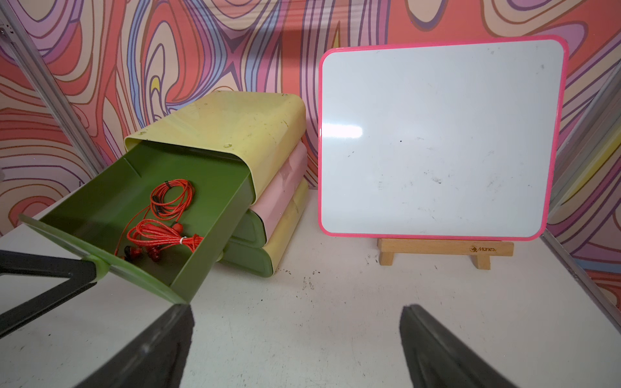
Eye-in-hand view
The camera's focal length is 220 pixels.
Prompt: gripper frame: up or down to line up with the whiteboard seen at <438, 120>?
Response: Move the gripper up.

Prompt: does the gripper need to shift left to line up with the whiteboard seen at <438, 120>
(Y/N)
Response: N

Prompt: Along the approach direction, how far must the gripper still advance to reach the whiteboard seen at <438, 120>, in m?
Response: Roughly 0.287 metres ahead of the tips.

